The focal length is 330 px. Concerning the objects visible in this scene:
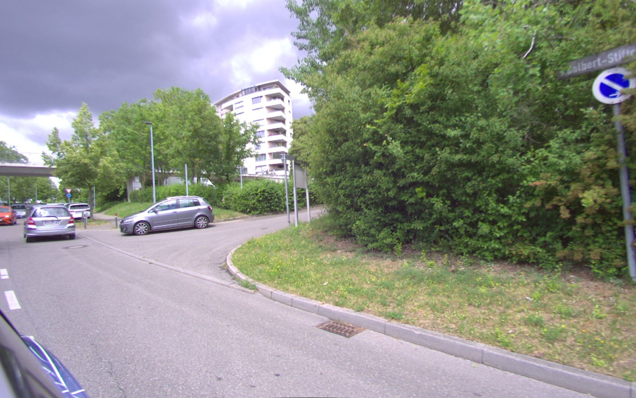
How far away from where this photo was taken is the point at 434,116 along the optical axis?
210 inches

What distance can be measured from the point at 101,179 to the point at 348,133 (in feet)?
73.0

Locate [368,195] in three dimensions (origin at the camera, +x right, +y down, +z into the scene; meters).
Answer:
(1.16, -0.04, 6.90)

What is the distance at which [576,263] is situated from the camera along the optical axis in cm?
472

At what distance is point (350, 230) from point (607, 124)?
4.77m

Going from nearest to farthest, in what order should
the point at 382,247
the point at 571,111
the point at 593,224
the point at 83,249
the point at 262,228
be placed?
the point at 593,224 → the point at 571,111 → the point at 382,247 → the point at 83,249 → the point at 262,228

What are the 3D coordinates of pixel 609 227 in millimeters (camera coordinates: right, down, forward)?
(3967, 385, 4425)

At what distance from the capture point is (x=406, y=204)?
656 centimetres

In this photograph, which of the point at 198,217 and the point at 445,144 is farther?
the point at 198,217

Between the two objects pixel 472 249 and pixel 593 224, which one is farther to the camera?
pixel 472 249

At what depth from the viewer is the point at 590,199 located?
4.33 metres

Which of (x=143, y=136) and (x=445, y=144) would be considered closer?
(x=445, y=144)

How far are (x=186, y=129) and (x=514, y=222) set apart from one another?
21025 millimetres

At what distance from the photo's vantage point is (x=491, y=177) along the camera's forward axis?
5134 millimetres

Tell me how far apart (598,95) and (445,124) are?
1967 millimetres

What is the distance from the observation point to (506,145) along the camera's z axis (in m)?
4.71

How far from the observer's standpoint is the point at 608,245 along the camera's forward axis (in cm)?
455

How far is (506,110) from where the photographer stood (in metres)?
4.73

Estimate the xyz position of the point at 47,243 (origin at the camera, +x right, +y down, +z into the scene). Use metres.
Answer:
(-11.22, 1.88, 13.94)

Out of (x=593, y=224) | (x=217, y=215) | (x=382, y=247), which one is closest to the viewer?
(x=593, y=224)

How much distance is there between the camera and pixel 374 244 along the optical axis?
6898 millimetres

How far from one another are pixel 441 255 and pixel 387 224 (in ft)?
4.09

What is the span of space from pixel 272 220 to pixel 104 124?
51538mm
